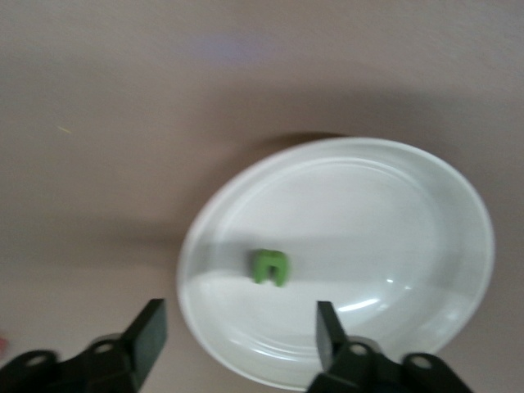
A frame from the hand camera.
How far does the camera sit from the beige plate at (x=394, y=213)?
20.1 centimetres

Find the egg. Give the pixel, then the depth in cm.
I don't see an egg.

